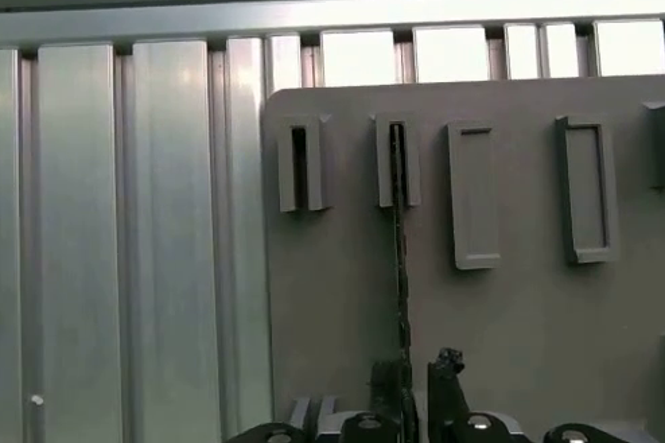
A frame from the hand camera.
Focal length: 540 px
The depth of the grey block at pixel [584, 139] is 0.212 meters.
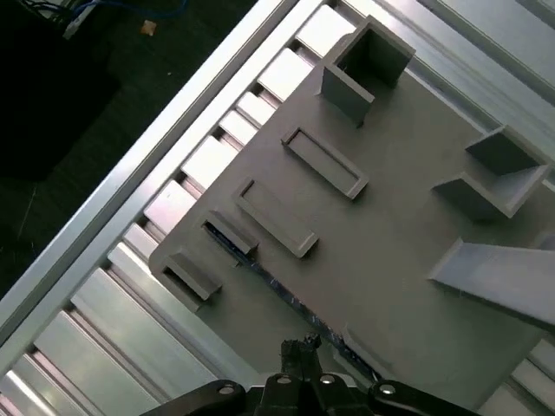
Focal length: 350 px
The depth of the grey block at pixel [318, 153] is 0.212 meters.
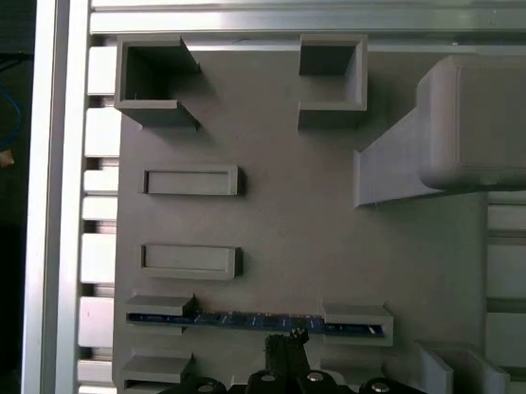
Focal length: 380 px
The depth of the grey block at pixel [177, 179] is 0.216 meters.
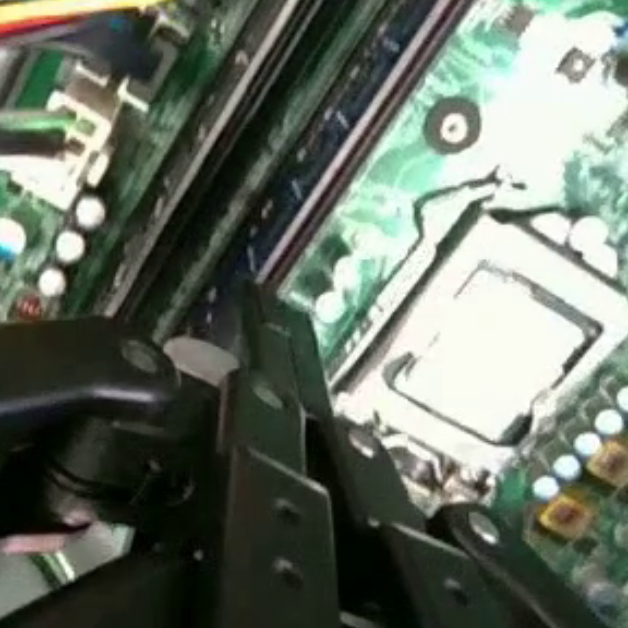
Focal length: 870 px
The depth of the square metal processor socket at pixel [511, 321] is 0.194 meters.
